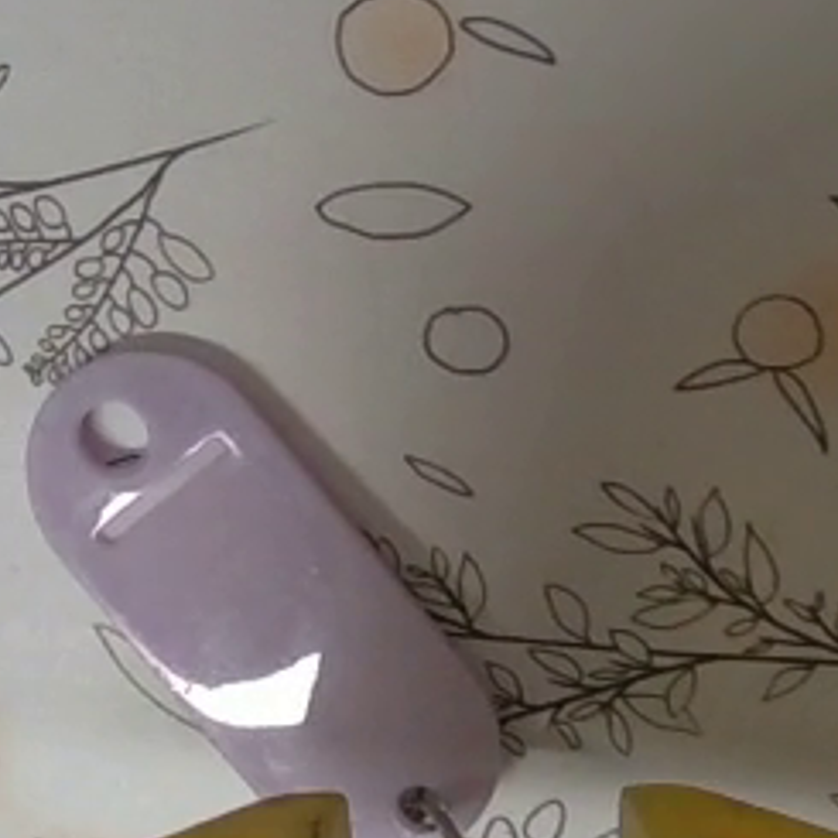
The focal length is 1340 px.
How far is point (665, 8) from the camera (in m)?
0.092
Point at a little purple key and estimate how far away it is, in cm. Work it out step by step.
Pixel: (203, 538)
Opposite edges: (70, 376), (419, 798)
Size in the image = √((419 − 70)² + (798 − 376)²) = 548 px
True size ≈ 4.6 cm
Distance = focal length × true size / size in the image = 1340 × 4.6 / 548 = 11.2 cm
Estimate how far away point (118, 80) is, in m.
0.101
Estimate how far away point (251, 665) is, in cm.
11.1
